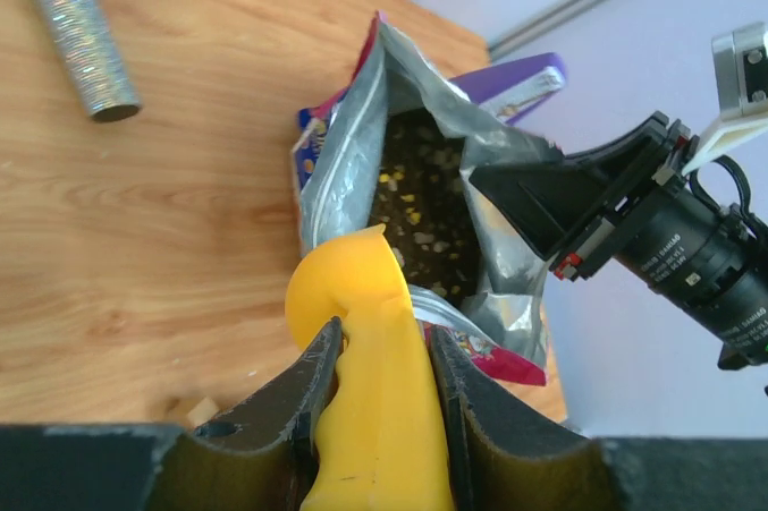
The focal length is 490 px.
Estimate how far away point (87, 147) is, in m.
0.38
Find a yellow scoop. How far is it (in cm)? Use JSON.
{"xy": [378, 501], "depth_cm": 7.1}
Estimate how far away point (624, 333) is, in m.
0.84
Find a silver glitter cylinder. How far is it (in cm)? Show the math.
Pixel: (94, 85)
Opposite edges: (66, 66), (114, 44)
Size in the image = sqrt((114 - 66)^2 + (66 - 44)^2) = 53 px
Physical size ≈ 3.8 cm
Distance = focal length * physical size / size in the image = 490 * 3.8 / 53 = 35.1 cm
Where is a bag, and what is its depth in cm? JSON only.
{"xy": [469, 124], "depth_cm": 29.0}
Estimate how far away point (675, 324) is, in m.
0.78
